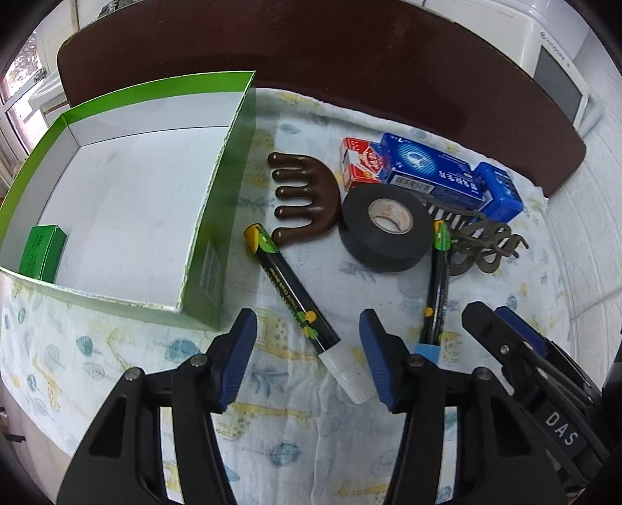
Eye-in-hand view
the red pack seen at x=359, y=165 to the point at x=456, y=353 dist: 17.8 cm.
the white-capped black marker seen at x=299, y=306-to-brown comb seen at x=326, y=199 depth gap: 3.7 cm.
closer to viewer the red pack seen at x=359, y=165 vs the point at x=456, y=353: The point at x=456, y=353.
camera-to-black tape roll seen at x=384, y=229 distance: 16.0 cm.
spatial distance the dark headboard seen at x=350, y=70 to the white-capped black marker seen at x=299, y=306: 22.6 cm.
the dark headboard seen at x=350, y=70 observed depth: 18.5 cm.
